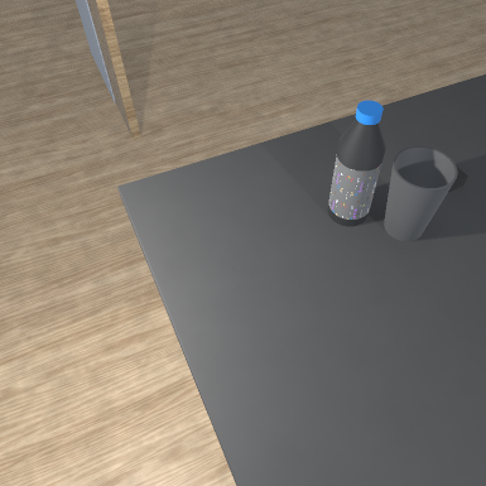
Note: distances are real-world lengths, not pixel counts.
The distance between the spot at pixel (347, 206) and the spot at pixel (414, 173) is 10.0 centimeters.
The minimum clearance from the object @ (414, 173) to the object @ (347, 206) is 1.3 centimeters.
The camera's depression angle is 52 degrees.
